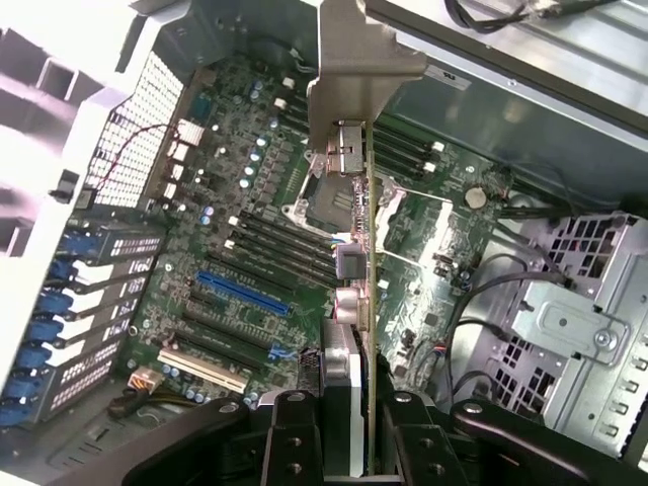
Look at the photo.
What's the distance from my viewpoint to the gpu located at (366, 303)?

around 13.4 cm

What's the distance from my viewpoint to pixel (68, 35)?

around 38.4 cm

What's the distance from my viewpoint to pixel (206, 261)?

around 37.7 cm

What's the distance from my viewpoint to pixel (497, 358)?

around 39.8 cm

